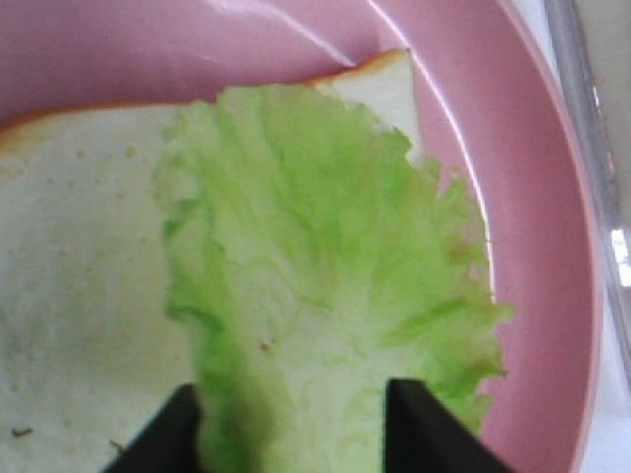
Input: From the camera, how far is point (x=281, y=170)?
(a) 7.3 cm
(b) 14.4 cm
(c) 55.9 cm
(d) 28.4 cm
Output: (b)
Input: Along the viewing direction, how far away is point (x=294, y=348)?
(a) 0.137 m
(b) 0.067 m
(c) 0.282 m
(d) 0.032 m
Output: (a)
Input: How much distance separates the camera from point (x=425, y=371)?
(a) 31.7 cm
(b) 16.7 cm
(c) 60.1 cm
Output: (b)
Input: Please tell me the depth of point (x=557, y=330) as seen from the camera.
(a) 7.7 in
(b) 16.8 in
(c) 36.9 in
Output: (a)
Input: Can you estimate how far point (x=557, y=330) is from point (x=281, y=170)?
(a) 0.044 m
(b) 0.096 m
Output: (b)
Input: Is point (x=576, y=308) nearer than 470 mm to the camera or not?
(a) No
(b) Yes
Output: (b)
